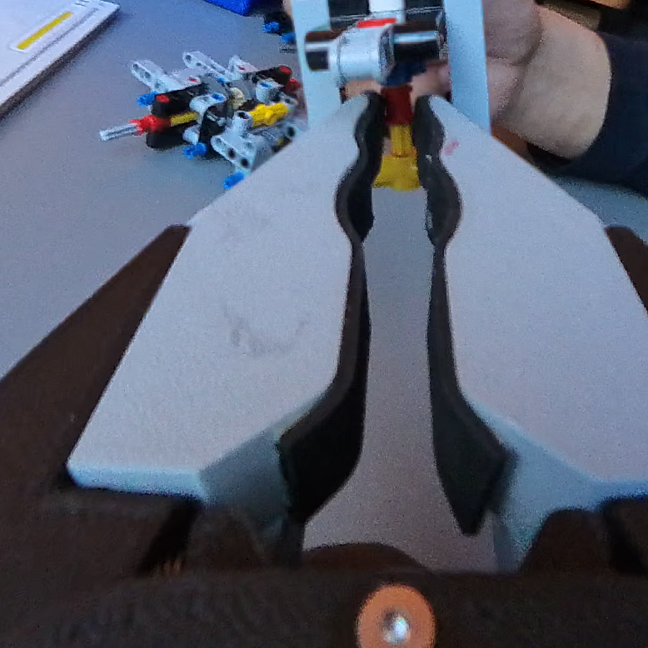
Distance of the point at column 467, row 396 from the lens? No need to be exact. 0.07 m.
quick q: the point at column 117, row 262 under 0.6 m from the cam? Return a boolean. True
